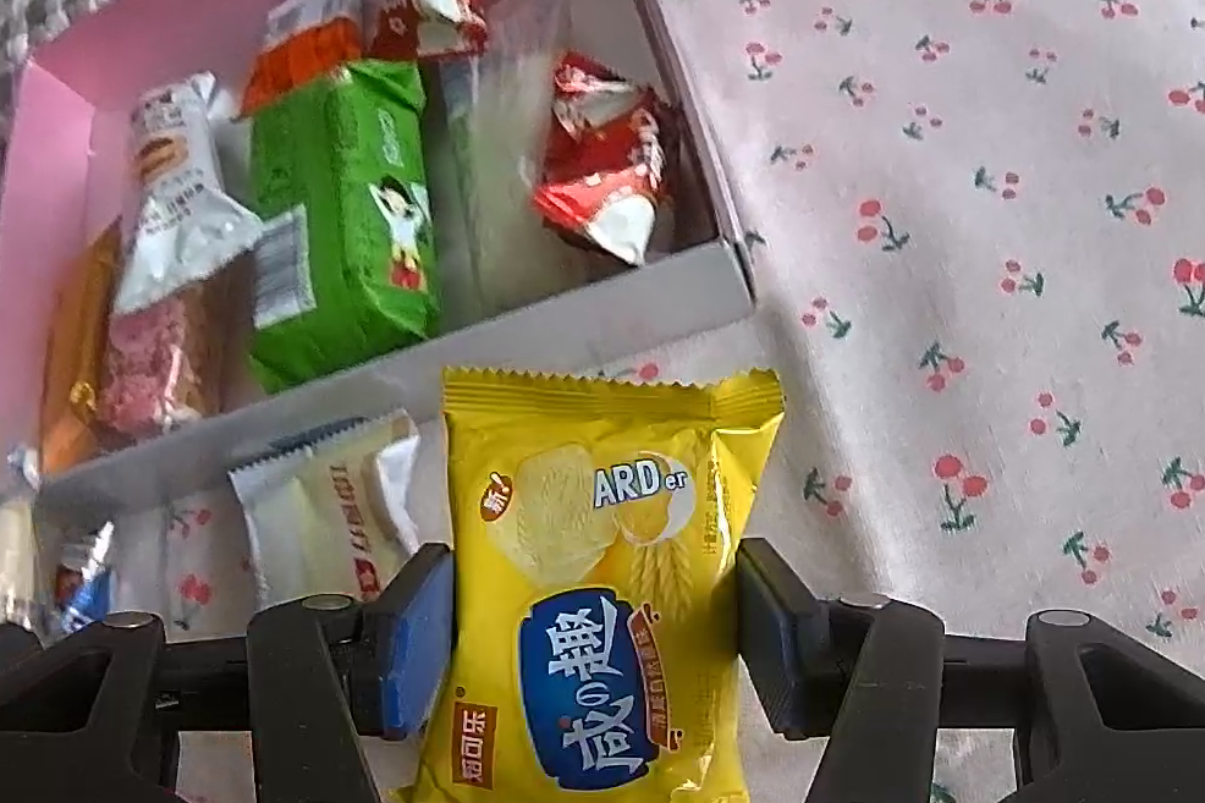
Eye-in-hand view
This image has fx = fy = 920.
1. After rotating the frame by 180°, which direction from the yellow cracker packet at (597,498), left or right, would you look to find the green packet at (346,260)?
right
2. Using screen coordinates where y increases downward, is the dy needed to move a cursor from the yellow cracker packet at (597,498) to the green packet at (346,260) negative or positive?
negative
3. Splitting the photo down the middle, which half would be safe to throw away if the green packet at (346,260) is needed, right or left?
right
